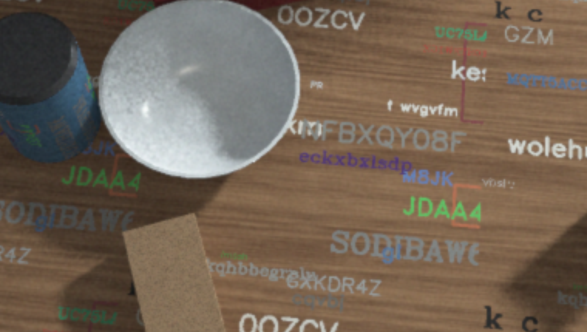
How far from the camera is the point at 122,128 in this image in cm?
86.7

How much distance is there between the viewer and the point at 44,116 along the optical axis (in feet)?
2.666

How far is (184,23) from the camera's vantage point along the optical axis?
90.2cm

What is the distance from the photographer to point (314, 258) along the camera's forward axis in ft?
2.813
